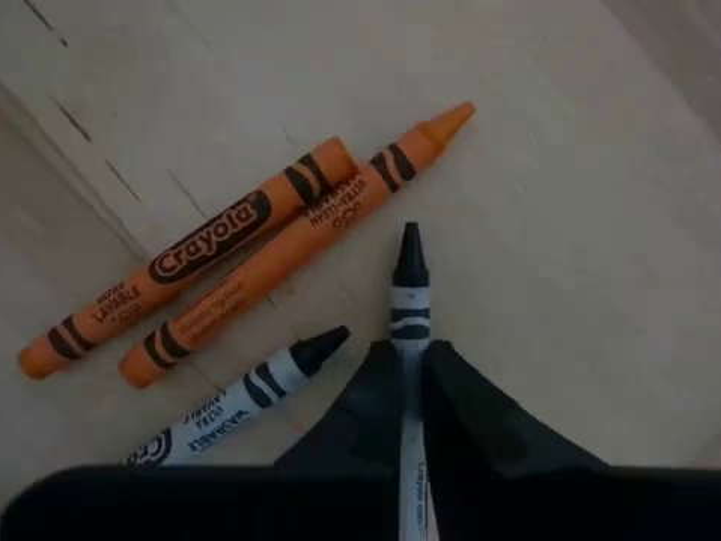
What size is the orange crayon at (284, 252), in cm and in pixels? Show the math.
Actual size ≈ 8.7 cm
Opposite edges: (125, 378), (473, 105)
Size in pixels = √((473 − 125)² + (378 − 105)²) = 442 px
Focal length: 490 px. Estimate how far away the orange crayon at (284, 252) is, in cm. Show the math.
Depth = focal length × actual size / size in pixels = 490 × 8.7 / 442 = 9.6 cm
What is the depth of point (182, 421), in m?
0.100
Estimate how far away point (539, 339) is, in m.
0.103
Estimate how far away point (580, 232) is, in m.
0.101
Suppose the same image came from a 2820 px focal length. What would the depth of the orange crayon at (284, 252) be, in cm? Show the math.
Depth = focal length × actual size / size in pixels = 2820 × 8.7 / 442 = 55.5 cm
